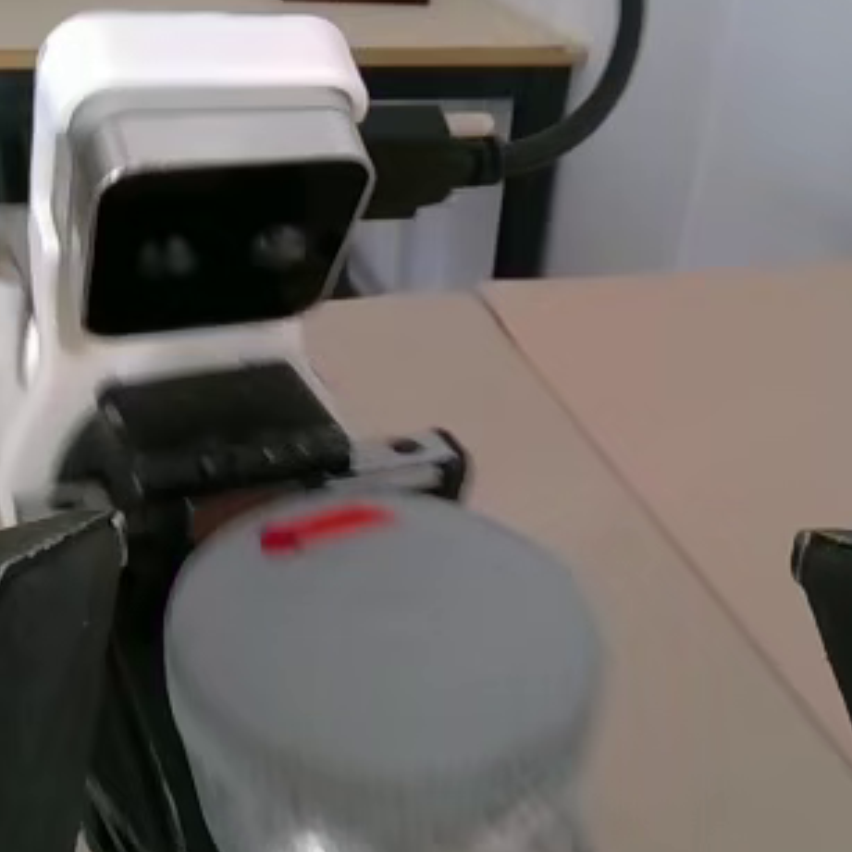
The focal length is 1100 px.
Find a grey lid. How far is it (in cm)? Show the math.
Location: (398, 667)
Endpoints: (168, 638), (599, 679)
Size in the image = sqrt((599 - 168)^2 + (679 - 638)^2) = 433 px
Actual size ≈ 4.3 cm
Depth = focal length * actual size / size in the image = 1100 * 4.3 / 433 = 10.9 cm
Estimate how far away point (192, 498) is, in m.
0.157
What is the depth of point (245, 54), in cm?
15.3
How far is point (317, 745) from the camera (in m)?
0.098
